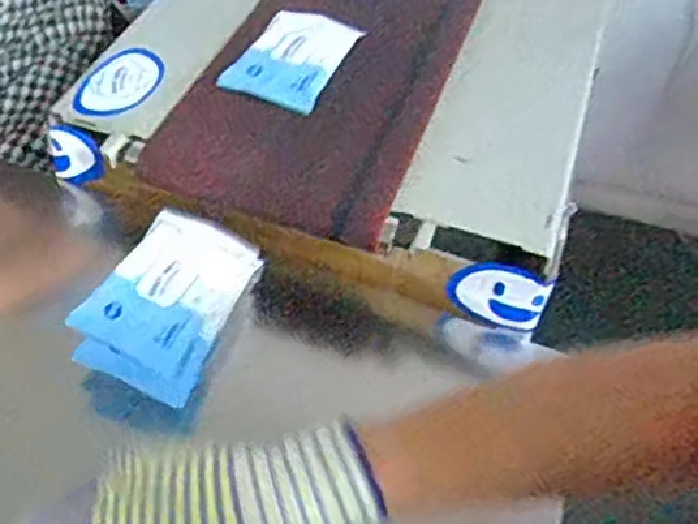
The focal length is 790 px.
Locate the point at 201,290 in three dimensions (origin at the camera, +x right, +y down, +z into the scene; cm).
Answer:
(-10.8, 2.1, 57.2)

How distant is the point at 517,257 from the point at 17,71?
0.611m

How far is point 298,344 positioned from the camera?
71.1 cm

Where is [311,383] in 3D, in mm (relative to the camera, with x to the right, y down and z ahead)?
(-34, 109, 719)

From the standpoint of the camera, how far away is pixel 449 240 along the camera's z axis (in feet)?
2.015

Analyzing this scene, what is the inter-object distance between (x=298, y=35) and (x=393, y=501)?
0.405m

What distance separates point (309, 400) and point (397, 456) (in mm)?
169

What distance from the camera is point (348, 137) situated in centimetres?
67.5

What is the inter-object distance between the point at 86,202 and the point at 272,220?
0.663ft

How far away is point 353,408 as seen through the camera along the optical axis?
0.724 metres

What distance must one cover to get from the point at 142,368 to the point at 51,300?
47.0 cm

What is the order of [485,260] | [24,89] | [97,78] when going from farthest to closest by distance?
[24,89] → [97,78] → [485,260]

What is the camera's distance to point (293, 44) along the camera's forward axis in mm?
704

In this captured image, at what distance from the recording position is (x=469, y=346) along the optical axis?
27.21 inches

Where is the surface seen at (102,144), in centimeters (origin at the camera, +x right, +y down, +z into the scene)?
(-20.8, -10.0, 64.4)

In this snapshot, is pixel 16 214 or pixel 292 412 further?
pixel 16 214

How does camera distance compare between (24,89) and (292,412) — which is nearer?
(292,412)

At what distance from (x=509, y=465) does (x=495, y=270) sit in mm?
151

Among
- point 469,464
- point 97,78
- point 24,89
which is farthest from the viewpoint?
point 24,89

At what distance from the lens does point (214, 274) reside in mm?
586

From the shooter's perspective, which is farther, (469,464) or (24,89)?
(24,89)

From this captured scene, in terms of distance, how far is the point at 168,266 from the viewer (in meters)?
0.575

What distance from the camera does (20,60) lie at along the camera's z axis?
876mm
